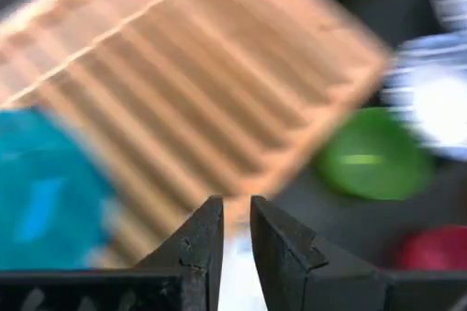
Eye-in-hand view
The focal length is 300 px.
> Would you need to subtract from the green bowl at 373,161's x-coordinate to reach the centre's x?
yes
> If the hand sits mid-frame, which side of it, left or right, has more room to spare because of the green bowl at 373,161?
left
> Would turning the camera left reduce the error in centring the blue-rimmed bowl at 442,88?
no
